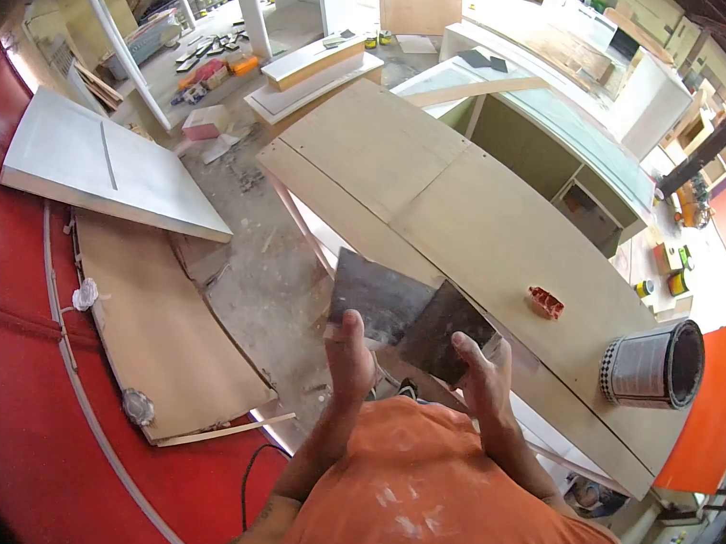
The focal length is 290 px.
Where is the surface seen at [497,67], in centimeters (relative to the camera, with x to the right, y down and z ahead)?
(106.2, -161.5, 172.1)

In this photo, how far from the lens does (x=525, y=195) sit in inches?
21.43

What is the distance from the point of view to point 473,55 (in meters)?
1.772

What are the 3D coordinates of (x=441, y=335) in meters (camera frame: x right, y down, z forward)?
(0.093, 0.076, 0.335)

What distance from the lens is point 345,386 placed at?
333 millimetres

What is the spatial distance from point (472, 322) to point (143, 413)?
1230 mm

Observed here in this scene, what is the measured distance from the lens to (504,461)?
303mm

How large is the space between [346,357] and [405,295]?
0.318 ft

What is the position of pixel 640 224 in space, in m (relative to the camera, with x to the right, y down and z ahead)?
(1.908, -0.303, 1.308)

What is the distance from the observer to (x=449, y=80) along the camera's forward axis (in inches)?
64.48

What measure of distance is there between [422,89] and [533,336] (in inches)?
69.57

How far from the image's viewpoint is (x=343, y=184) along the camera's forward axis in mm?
587

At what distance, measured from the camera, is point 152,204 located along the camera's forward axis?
1.523m

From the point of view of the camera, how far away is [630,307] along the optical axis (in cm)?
45.9

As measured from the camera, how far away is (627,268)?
2.106 meters

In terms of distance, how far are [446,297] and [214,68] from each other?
409.1cm
